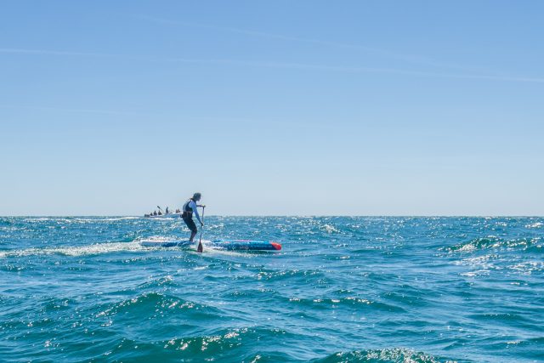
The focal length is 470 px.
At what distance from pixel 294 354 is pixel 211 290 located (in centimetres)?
596

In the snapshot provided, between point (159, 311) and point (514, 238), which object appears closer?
point (159, 311)

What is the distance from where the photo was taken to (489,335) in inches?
370

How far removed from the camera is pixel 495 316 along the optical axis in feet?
36.0

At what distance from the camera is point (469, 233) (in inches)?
1794

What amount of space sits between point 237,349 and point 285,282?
22.8ft

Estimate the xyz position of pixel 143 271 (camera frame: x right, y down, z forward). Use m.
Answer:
(-4.74, 3.31, 17.47)

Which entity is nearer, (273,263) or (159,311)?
(159,311)

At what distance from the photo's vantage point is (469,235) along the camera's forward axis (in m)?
42.1

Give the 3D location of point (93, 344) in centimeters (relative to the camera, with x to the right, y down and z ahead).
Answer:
(-321, 293, 853)

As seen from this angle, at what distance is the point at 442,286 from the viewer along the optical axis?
1494 cm

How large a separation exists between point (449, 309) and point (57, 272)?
1341 centimetres

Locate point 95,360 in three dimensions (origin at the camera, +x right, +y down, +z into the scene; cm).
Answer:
(-289, 292, 778)

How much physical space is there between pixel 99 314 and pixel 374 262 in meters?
13.8

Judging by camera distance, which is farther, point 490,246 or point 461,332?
point 490,246

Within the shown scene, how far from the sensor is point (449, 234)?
44.4 metres

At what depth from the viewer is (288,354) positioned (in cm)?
798

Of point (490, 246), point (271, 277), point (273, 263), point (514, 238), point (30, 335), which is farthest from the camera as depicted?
point (514, 238)

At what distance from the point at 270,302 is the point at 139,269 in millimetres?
7681

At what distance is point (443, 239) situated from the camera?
36.4 metres

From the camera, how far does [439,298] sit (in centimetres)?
1294

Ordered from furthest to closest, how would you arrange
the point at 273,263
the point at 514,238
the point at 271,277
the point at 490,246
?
1. the point at 514,238
2. the point at 490,246
3. the point at 273,263
4. the point at 271,277

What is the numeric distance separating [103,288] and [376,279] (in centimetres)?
873
